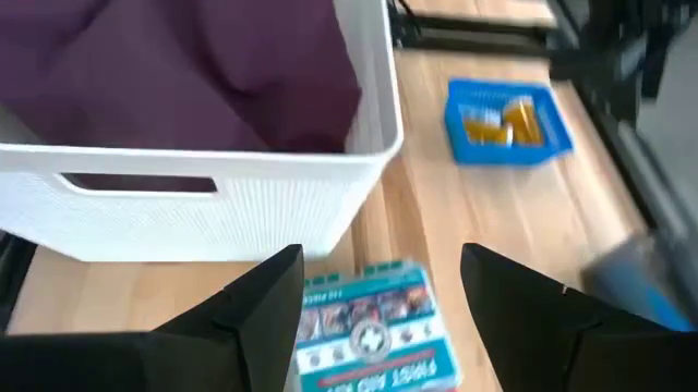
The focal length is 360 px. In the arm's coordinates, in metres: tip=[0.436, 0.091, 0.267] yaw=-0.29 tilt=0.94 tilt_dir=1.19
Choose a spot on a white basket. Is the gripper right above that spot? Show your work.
White basket: pixel (287, 200)
Where the gripper would land: (337, 364)
Error right in the image ≈ -0.045 m
Error up in the image ≈ 0.086 m
Image right, in the arm's axes = (cos(yaw), sin(yaw)) = (cos(-0.29), sin(-0.29)) = (0.958, -0.286)
Image up, in the arm's axes = (-sin(yaw), cos(yaw)) = (0.286, 0.958)
Move = error right × image right + error up × image up = -0.045 × (0.958, -0.286) + 0.086 × (0.286, 0.958) = (-0.019, 0.095) m
Target = tip + move = (0.436, 0.091) + (-0.019, 0.095) = (0.417, 0.186) m
Distance to move = √((-0.019)² + 0.095²) = 0.097 m
Lined up (within 0.02 m)? 0.097 ≥ 0.02, so no
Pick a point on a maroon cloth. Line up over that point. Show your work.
Maroon cloth: pixel (219, 75)
Where the gripper would land: (337, 364)
Error right in the image ≈ -0.109 m
Error up in the image ≈ 0.188 m
Image right, in the arm's axes = (cos(yaw), sin(yaw)) = (cos(-0.29), sin(-0.29)) = (0.958, -0.286)
Image up, in the arm's axes = (-sin(yaw), cos(yaw)) = (0.286, 0.958)
Move = error right × image right + error up × image up = -0.109 × (0.958, -0.286) + 0.188 × (0.286, 0.958) = (-0.051, 0.211) m
Target = tip + move = (0.436, 0.091) + (-0.051, 0.211) = (0.385, 0.302) m
Distance to move = √((-0.051)² + 0.211²) = 0.217 m
Lined up already (within 0.02 m)? 0.217 ≥ 0.02, so no
